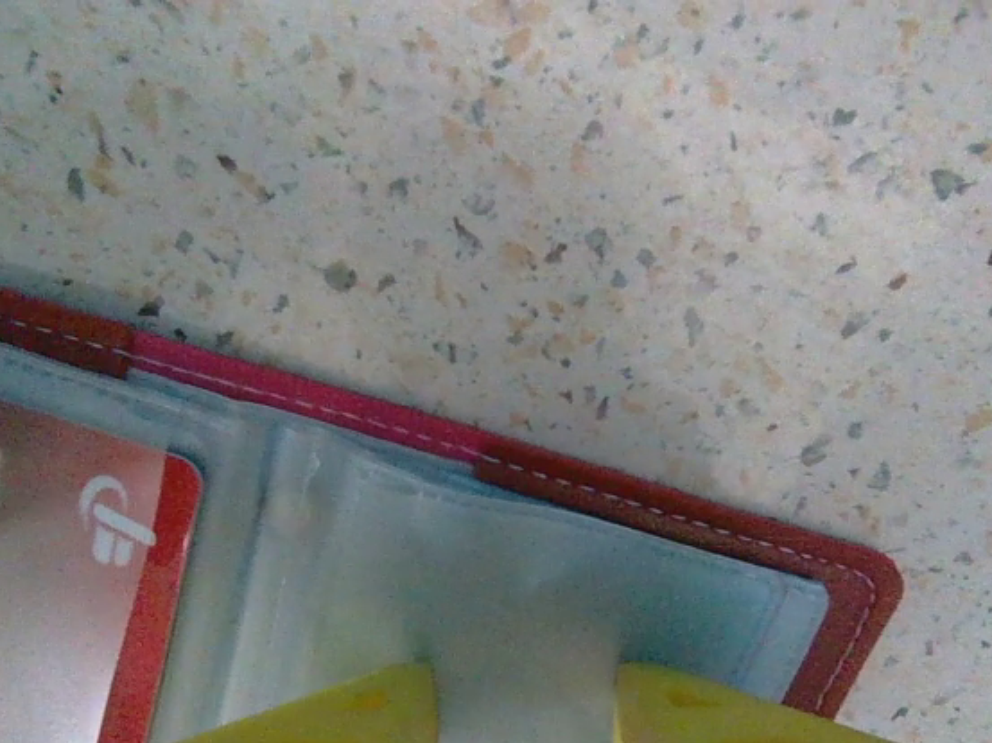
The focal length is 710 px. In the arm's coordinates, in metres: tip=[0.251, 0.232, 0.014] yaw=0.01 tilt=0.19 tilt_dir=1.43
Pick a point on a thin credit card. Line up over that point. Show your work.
Thin credit card: at (65, 521)
Going straight down, the gripper lands at: (522, 698)
Error right in the image ≈ -0.053 m
Error up in the image ≈ 0.029 m
Image right, in the arm's axes = (cos(yaw), sin(yaw)) = (cos(0.01), sin(0.01)) = (1.000, 0.010)
Image up, in the arm's axes = (-sin(yaw), cos(yaw)) = (-0.010, 1.000)
Move = error right × image right + error up × image up = -0.053 × (1.000, 0.010) + 0.029 × (-0.010, 1.000) = (-0.053, 0.028) m
Target = tip + move = (0.251, 0.232) + (-0.053, 0.028) = (0.198, 0.260) m
Distance to move = √((-0.053)² + 0.028²) = 0.060 m
Lined up to begin with (within 0.02 m)? 0.060 ≥ 0.02, so no
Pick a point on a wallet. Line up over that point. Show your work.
Wallet: at (189, 537)
Going straight down, the gripper lands at: (522, 698)
Error right in the image ≈ -0.040 m
Error up in the image ≈ 0.025 m
Image right, in the arm's axes = (cos(yaw), sin(yaw)) = (cos(0.01), sin(0.01)) = (1.000, 0.010)
Image up, in the arm's axes = (-sin(yaw), cos(yaw)) = (-0.010, 1.000)
Move = error right × image right + error up × image up = -0.040 × (1.000, 0.010) + 0.025 × (-0.010, 1.000) = (-0.040, 0.025) m
Target = tip + move = (0.251, 0.232) + (-0.040, 0.025) = (0.211, 0.257) m
Distance to move = √((-0.040)² + 0.025²) = 0.047 m
Lined up to begin with (within 0.02 m)? 0.047 ≥ 0.02, so no
